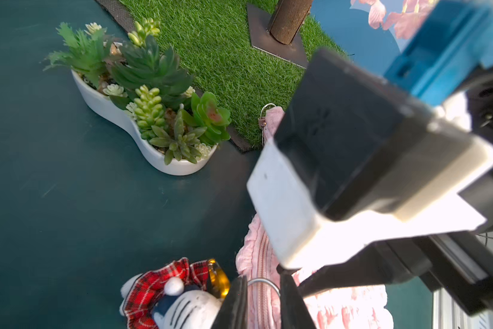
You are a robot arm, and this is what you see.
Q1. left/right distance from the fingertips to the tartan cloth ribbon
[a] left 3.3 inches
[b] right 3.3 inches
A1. a

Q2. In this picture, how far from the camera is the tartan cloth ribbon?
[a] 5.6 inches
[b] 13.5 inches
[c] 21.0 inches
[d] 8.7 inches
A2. a

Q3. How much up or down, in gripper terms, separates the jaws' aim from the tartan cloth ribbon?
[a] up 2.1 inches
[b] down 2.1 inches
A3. b

